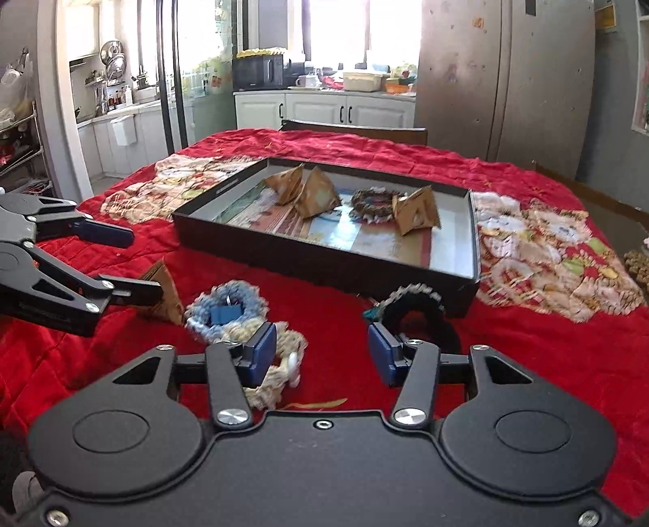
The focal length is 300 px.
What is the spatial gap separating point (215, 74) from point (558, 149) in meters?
2.341

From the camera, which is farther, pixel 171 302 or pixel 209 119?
pixel 209 119

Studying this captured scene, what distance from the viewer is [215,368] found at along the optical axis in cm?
7.5

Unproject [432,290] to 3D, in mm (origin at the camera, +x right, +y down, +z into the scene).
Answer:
(85, 27, 224)

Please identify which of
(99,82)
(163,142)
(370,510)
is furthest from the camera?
(99,82)

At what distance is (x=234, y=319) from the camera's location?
0.227 m

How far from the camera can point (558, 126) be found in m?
1.021

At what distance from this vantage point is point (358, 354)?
0.211m

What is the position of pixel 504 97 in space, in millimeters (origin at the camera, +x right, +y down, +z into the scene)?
(853, -737, 1086)

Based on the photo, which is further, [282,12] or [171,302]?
[282,12]

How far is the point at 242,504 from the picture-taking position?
0.033 meters

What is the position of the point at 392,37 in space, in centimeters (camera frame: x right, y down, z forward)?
(51.4, -159.6, 174.9)

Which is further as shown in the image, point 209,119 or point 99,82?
point 99,82

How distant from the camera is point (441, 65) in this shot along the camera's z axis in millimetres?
1136

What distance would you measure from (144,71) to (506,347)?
13.441 feet

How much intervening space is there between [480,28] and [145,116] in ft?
8.764

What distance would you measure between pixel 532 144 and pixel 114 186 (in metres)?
1.618

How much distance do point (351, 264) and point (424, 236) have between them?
12.7 centimetres

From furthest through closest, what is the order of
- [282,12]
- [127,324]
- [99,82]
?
[99,82]
[282,12]
[127,324]

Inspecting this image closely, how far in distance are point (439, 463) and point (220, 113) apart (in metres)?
2.520

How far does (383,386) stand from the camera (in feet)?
0.616

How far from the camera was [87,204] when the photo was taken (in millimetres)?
425

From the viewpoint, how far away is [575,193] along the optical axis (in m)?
0.583
